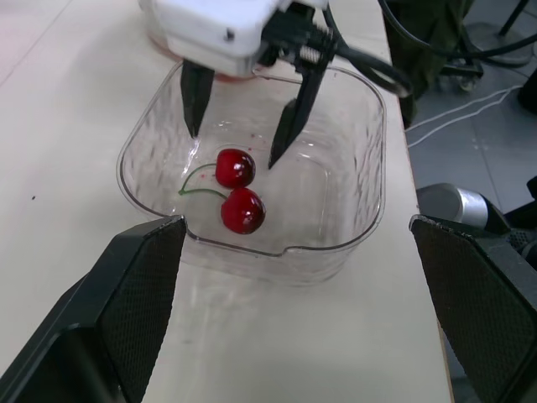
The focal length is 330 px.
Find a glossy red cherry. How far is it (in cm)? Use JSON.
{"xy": [243, 209], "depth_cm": 22.5}
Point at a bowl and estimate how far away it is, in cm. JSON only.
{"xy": [321, 193], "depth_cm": 26.8}
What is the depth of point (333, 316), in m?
0.216
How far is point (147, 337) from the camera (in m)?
0.071
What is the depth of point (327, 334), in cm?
21.0
